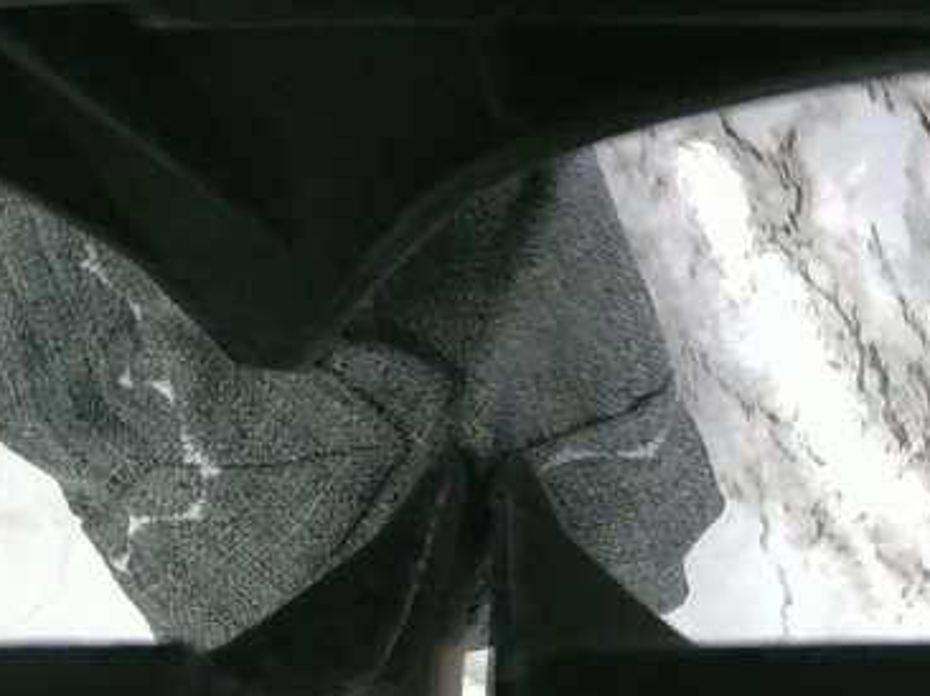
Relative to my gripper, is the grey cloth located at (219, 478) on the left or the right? The grey cloth located at (219, 478)? left.
